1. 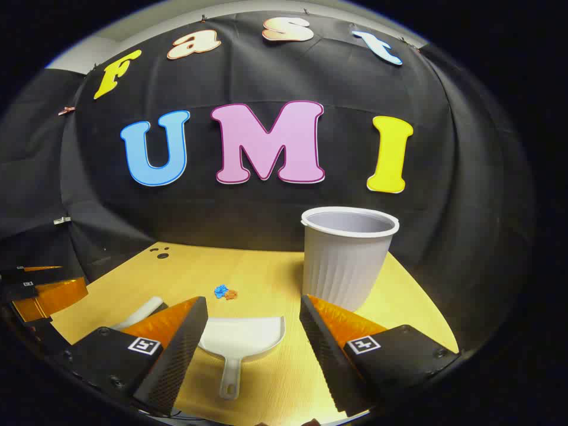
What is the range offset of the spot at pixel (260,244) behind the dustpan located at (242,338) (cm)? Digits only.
44.7
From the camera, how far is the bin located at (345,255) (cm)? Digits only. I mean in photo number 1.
33.7
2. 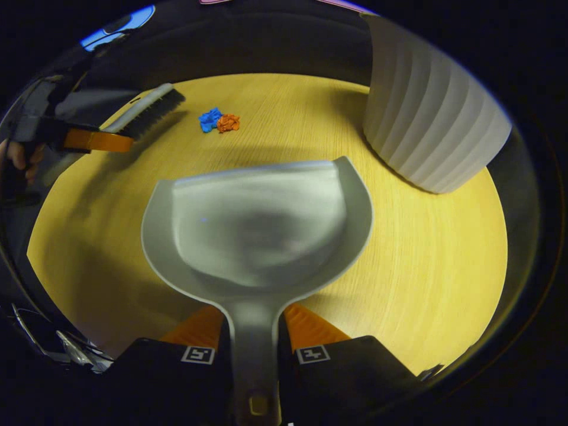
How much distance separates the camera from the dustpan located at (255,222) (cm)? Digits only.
16.5
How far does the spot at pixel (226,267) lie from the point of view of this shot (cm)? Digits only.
14.6
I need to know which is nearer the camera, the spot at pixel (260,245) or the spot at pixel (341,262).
spot at pixel (341,262)
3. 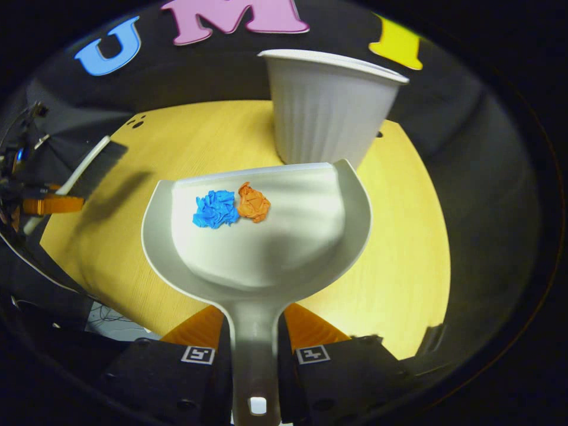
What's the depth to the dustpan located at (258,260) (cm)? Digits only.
15.2
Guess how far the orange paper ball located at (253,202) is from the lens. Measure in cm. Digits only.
17.2
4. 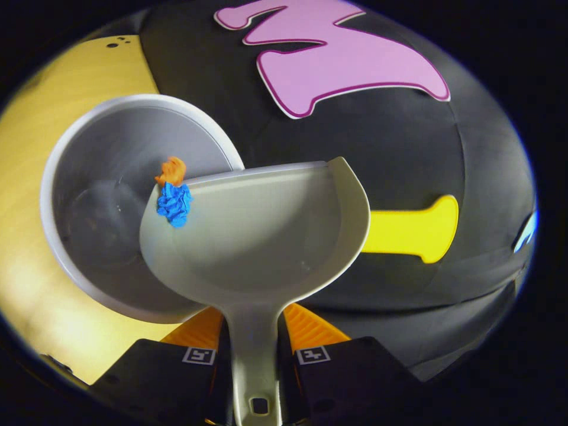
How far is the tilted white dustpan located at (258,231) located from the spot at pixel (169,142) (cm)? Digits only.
16.0
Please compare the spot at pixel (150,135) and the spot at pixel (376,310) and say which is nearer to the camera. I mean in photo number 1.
spot at pixel (376,310)
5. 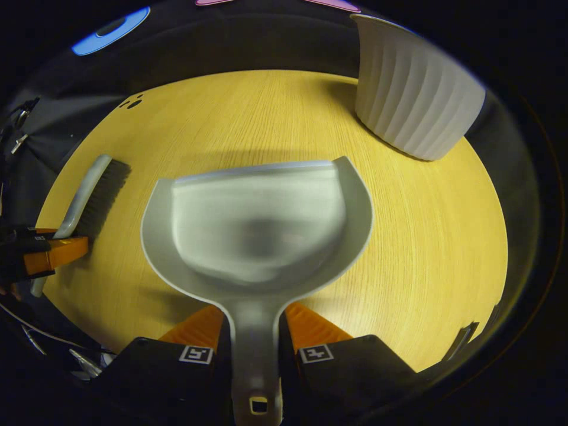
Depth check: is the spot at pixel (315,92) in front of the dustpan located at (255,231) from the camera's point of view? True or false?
False.
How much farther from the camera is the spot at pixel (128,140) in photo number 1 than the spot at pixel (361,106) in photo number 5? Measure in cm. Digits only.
35.8
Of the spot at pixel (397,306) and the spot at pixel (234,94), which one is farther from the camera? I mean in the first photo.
spot at pixel (234,94)
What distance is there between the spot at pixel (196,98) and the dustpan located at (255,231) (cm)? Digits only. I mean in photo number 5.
30.7
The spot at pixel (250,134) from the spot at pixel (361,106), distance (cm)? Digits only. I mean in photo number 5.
16.4
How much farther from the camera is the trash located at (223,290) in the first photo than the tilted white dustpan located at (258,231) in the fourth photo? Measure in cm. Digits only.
30.4
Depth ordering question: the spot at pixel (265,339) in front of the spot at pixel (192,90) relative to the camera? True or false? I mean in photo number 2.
True.
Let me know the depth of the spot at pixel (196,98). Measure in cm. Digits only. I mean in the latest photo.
26.1
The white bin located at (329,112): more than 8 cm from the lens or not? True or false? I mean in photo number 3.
True.
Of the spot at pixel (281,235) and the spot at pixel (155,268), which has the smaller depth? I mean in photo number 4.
spot at pixel (155,268)
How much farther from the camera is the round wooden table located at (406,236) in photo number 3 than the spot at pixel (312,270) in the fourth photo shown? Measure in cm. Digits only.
6.7
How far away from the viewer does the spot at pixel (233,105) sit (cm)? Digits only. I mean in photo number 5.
24.6
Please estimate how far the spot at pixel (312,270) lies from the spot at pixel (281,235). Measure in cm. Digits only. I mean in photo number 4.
4.3
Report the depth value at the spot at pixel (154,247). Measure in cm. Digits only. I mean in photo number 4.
12.6
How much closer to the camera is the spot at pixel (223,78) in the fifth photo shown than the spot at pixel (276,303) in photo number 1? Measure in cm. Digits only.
14.8
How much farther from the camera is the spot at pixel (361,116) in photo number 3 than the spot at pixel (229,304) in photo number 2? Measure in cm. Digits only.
4.2
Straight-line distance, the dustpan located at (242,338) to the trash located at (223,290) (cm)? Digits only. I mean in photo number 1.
19.1
